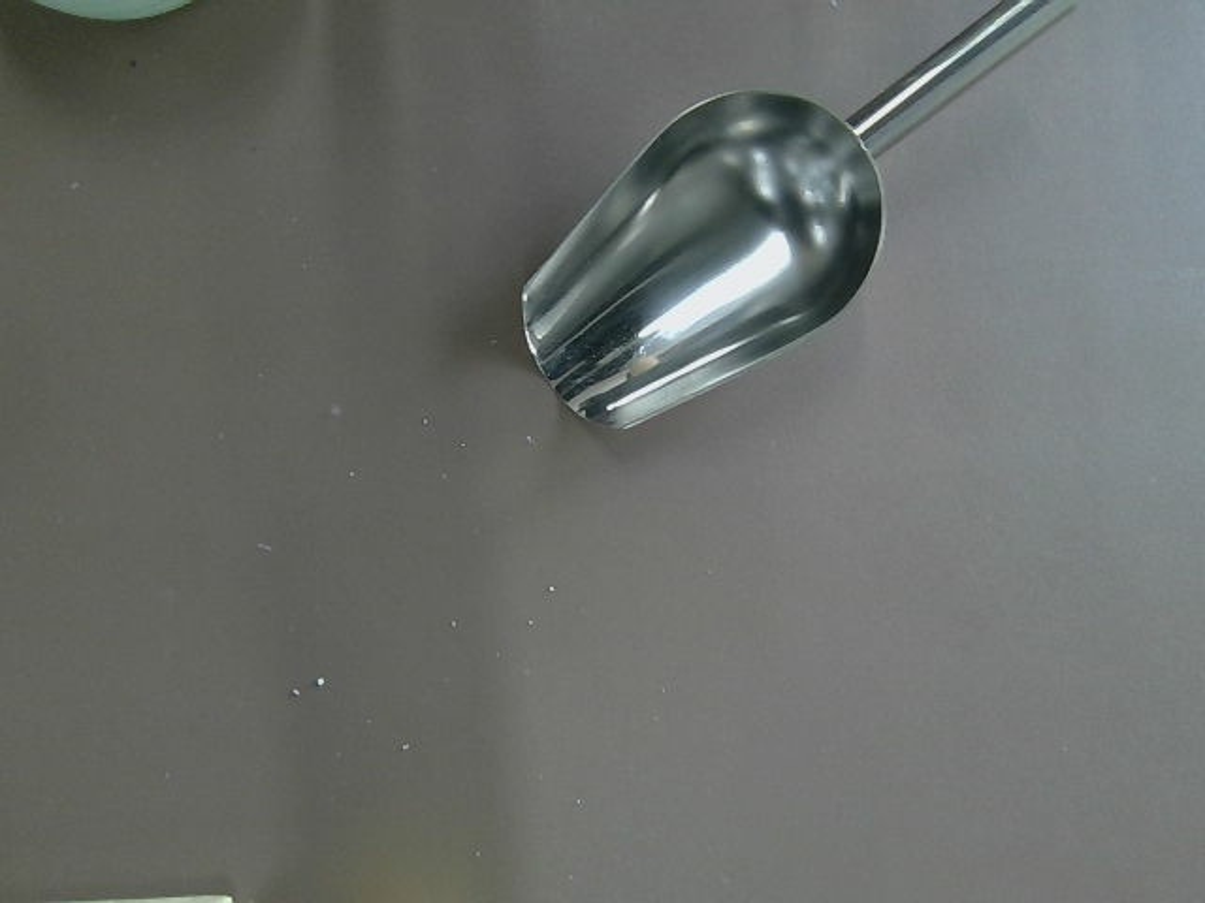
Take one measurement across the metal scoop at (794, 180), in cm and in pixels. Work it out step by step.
Physical size ≈ 8.5 cm
Endpoints: (713, 99), (875, 260)
Size in pixels = √((875 − 713)² + (260 − 99)²) = 228 px
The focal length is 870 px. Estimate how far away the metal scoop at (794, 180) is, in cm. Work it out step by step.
Depth = focal length × physical size / size in pixels = 870 × 8.5 / 228 = 32.4 cm
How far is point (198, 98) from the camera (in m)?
0.370
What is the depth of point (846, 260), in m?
0.326
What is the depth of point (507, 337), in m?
0.362
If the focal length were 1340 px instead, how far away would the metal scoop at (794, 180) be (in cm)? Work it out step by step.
Depth = focal length × physical size / size in pixels = 1340 × 8.5 / 228 = 50.0 cm
